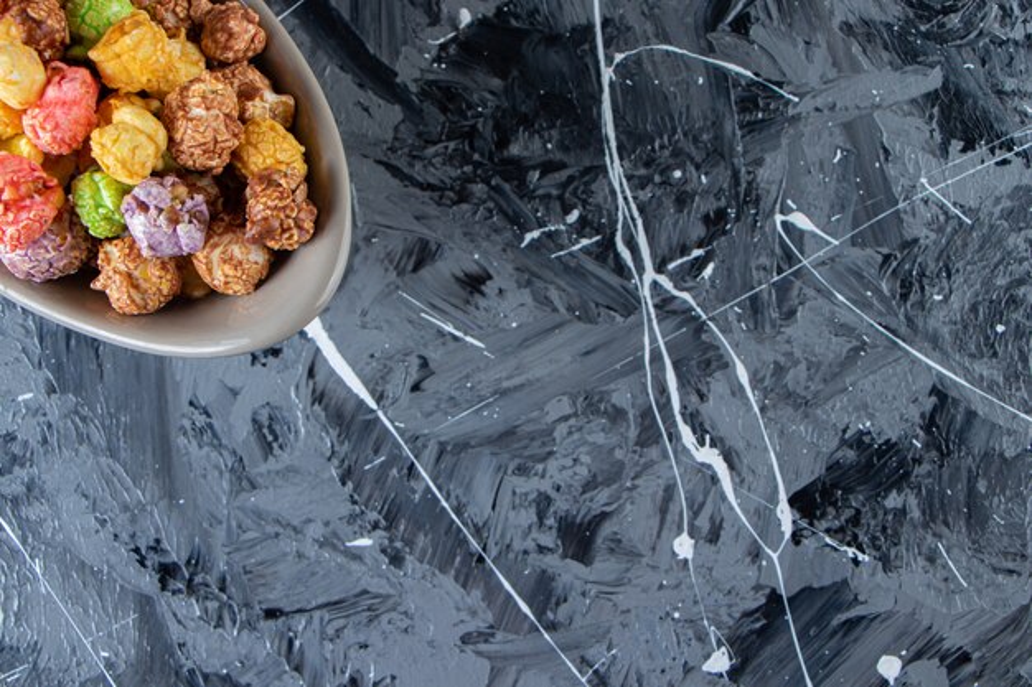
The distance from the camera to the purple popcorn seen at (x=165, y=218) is 0.586 m.
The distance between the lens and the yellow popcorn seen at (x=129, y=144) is 0.580 m.
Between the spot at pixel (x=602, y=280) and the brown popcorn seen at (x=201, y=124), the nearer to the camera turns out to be the brown popcorn seen at (x=201, y=124).
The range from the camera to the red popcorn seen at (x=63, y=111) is 0.584 m.
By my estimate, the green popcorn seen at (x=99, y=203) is 0.595 m from the camera.
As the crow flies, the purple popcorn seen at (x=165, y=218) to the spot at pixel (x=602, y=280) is 0.189 m.
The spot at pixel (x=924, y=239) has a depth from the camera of 0.729 m.
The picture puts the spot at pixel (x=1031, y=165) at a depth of 0.734 m.
